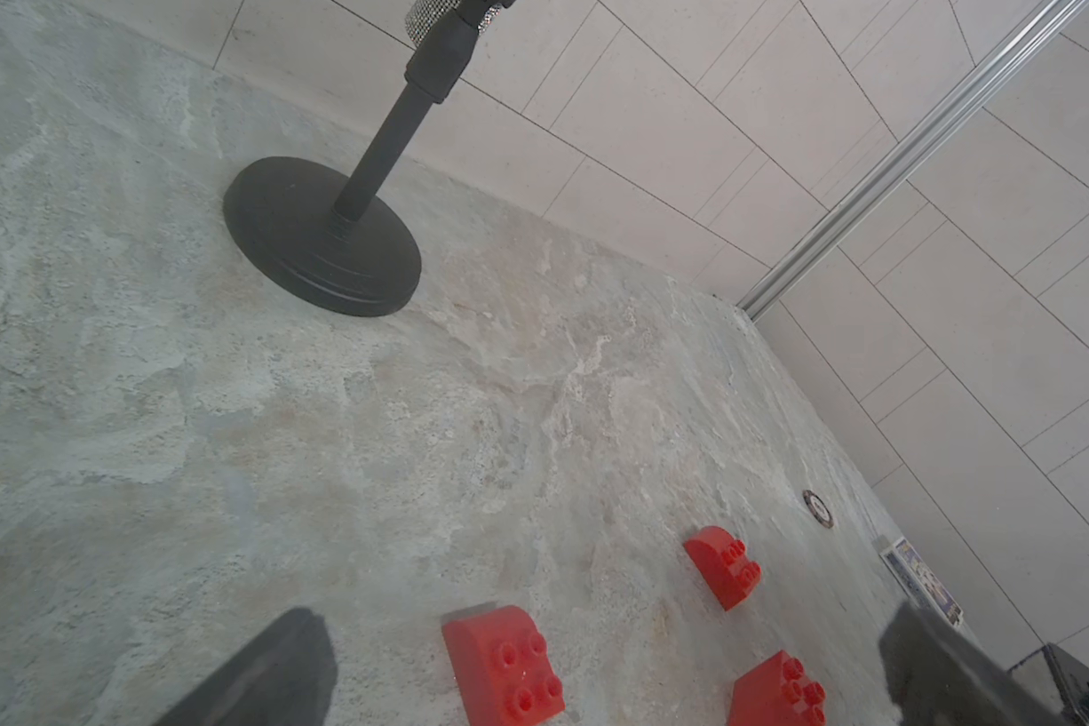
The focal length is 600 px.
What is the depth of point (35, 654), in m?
0.154
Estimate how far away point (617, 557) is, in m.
0.333
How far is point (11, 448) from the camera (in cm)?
18.0
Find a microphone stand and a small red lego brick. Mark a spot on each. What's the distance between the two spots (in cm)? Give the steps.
Microphone stand: at (308, 219), depth ≈ 32.0 cm
Small red lego brick: at (497, 648), depth ≈ 22.3 cm
Difference in the image plane ≈ 20.0 cm
Depth difference = 32.0 - 22.3 = 9.7 cm
Straight-line distance = √(difference in the image plane² + depth difference²) = √(20.0² + 9.7²) = 22.2 cm
